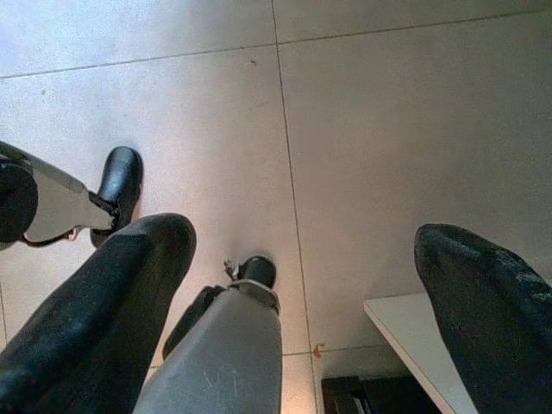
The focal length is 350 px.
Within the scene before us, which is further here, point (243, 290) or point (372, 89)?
point (372, 89)

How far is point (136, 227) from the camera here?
7.8 centimetres

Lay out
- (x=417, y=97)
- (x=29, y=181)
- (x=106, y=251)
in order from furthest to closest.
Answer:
(x=417, y=97), (x=29, y=181), (x=106, y=251)

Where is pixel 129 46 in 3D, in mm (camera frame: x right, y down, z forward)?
(-261, -280, 621)

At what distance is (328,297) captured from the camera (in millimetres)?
640

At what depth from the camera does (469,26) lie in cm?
60.5

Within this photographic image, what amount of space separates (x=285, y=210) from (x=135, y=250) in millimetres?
562

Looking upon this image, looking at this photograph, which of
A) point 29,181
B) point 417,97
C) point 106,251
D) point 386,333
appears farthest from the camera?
point 417,97

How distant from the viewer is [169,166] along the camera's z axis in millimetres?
628

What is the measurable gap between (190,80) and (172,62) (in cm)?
4.4

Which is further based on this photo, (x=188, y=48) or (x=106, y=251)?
(x=188, y=48)

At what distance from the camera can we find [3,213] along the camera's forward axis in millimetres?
292

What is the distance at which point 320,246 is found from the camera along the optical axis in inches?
24.92

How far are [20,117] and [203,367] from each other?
691mm

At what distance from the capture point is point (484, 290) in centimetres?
7.0

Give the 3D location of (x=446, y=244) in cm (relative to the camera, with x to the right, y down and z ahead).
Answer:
(4.1, 1.0, 8.4)

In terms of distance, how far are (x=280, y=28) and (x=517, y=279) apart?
0.639 m

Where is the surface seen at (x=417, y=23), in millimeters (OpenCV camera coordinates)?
(246, -311, 604)

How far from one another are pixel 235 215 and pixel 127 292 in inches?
22.53

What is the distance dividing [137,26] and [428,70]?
0.519 metres

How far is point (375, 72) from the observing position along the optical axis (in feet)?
2.005

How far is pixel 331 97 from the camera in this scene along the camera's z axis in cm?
61.7

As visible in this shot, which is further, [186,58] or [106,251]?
[186,58]
